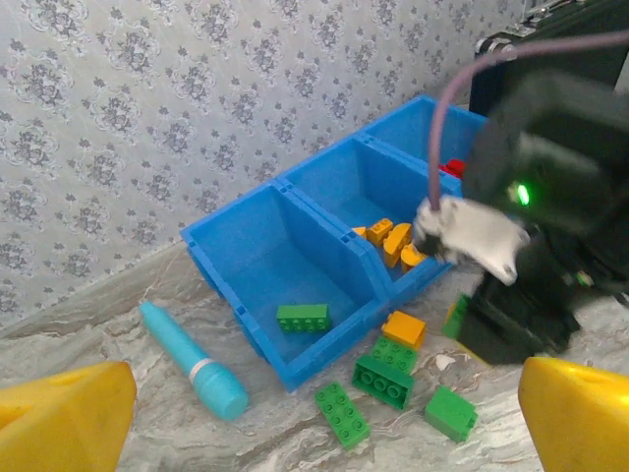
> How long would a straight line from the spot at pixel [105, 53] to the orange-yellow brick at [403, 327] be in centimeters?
50.3 cm
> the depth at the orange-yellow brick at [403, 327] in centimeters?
44.7 cm
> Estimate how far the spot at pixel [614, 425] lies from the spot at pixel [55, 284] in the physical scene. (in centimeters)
73.6 cm
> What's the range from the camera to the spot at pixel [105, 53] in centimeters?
48.6 cm
